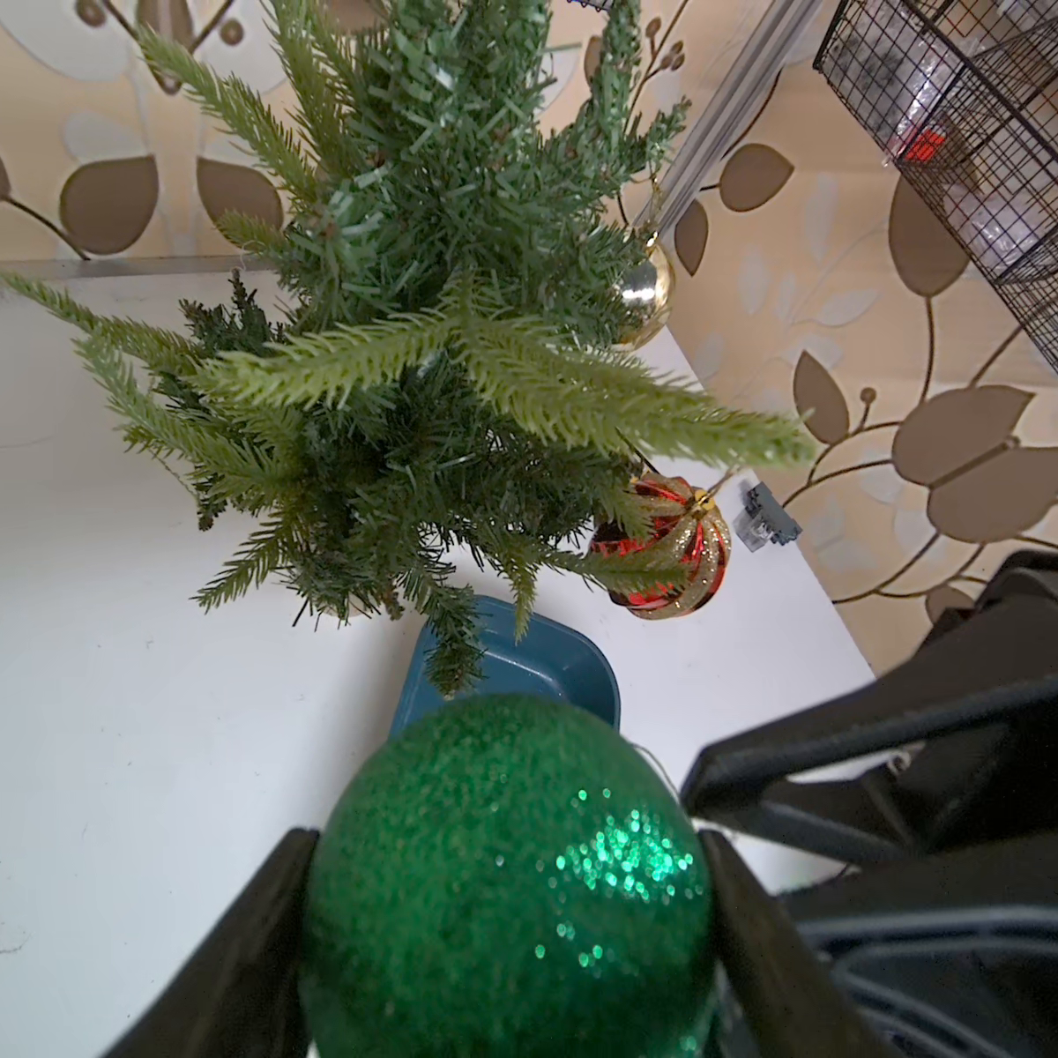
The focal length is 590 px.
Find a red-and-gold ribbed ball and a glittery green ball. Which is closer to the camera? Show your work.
Red-and-gold ribbed ball: at (668, 549), depth ≈ 28.8 cm
Glittery green ball: at (503, 879), depth ≈ 6.6 cm
Comparison: 6.6 < 28.8
Answer: glittery green ball
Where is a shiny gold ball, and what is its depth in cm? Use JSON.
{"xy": [644, 292], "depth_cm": 29.0}
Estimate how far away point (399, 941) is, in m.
0.065
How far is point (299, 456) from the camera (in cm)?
25.6
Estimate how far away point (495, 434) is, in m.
0.254
